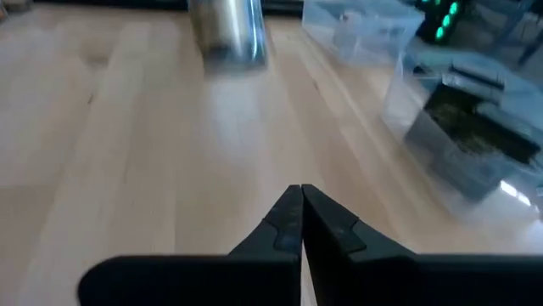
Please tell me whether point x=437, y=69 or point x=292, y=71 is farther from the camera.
point x=292, y=71

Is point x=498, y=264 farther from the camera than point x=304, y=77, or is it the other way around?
point x=304, y=77

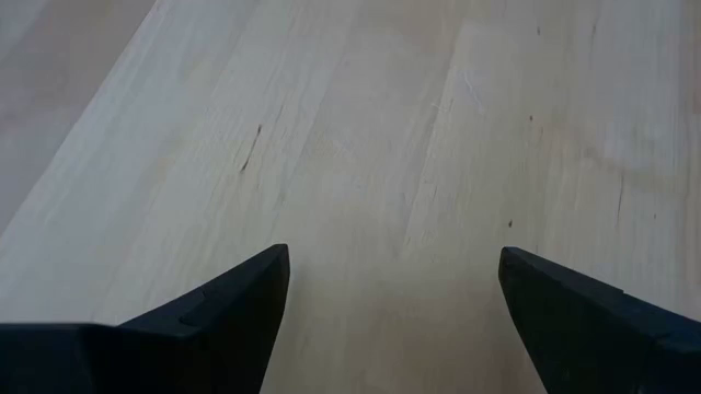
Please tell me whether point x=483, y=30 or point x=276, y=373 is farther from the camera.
point x=483, y=30

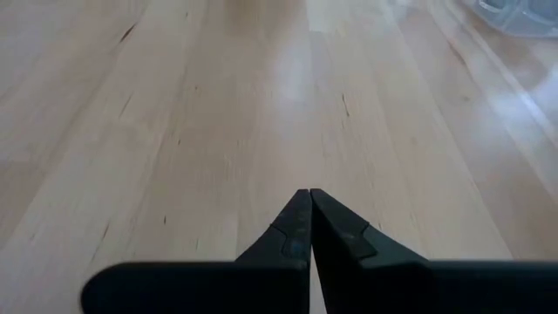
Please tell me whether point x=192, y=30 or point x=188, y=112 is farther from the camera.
point x=192, y=30

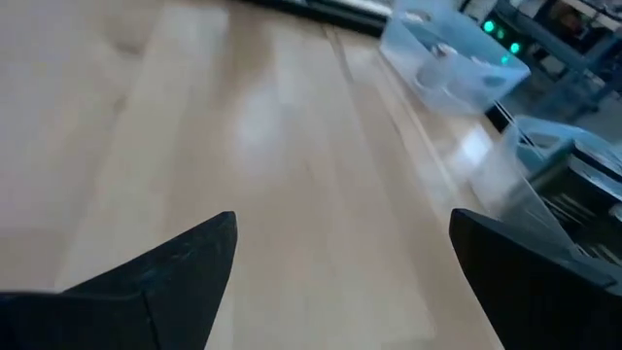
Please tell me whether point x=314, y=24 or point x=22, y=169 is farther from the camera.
point x=314, y=24

